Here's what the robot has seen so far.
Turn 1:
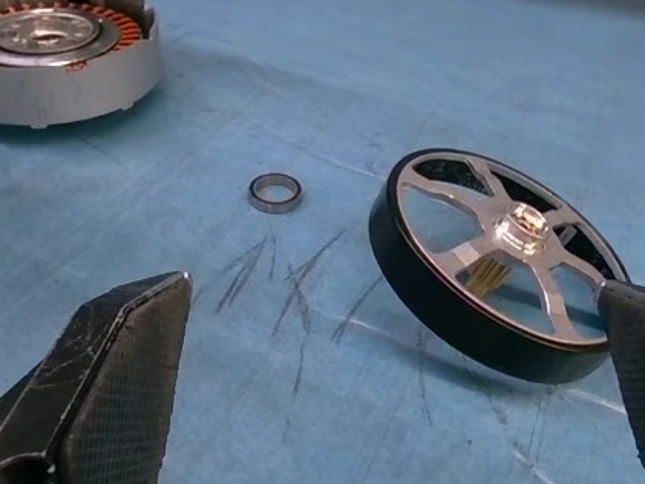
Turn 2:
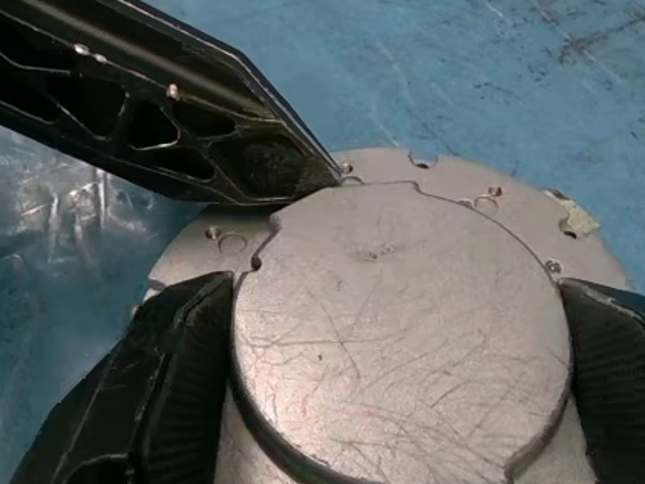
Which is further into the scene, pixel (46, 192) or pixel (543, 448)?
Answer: pixel (46, 192)
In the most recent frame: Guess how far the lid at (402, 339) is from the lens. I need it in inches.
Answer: about 4in
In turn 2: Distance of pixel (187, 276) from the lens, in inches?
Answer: about 4in
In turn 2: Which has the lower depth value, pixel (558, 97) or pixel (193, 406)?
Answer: pixel (193, 406)
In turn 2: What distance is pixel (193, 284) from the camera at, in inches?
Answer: about 4in
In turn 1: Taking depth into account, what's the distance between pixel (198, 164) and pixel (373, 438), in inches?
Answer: about 5in
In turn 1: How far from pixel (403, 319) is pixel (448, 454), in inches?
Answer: about 2in
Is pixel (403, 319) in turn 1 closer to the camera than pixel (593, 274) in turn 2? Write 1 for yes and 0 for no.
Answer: 0
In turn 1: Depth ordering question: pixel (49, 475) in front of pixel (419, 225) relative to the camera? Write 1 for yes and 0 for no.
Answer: 1
